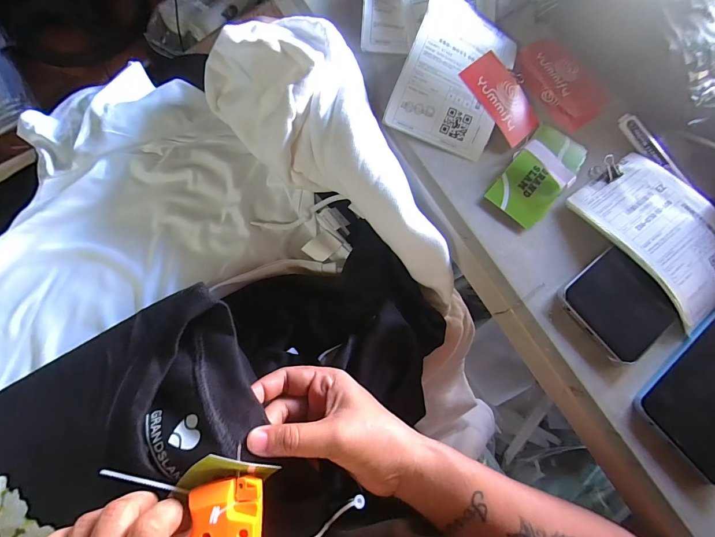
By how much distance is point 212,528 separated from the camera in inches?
8.14

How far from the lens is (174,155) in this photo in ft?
1.234

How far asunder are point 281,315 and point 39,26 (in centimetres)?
156.9

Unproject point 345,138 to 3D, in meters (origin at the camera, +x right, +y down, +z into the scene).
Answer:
(-0.011, -0.117, 0.312)

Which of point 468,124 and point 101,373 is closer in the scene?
point 101,373

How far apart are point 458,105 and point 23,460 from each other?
456 mm

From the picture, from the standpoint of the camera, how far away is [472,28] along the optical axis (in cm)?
34.7

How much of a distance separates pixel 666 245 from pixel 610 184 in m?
0.070

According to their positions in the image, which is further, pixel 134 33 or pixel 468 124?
pixel 134 33

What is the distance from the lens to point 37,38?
46.80 inches

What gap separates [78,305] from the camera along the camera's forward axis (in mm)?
342

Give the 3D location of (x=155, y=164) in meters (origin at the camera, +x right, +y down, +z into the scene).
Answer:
(-0.215, -0.110, 0.369)

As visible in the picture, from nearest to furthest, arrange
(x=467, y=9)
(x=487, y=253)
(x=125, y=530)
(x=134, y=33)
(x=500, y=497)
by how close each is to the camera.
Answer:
(x=125, y=530) < (x=500, y=497) < (x=487, y=253) < (x=467, y=9) < (x=134, y=33)

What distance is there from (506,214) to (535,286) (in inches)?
2.73

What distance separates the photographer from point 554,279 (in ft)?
0.991

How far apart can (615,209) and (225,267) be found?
37.5 cm

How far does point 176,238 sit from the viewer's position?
0.363 metres

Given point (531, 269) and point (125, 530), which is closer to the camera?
point (125, 530)

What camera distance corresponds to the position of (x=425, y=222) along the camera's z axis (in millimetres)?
313

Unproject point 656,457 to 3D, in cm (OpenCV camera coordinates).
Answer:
(22.7, 14.3, 26.4)

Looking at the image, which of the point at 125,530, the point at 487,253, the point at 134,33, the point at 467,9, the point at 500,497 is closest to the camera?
the point at 125,530

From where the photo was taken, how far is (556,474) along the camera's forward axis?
50.4 cm
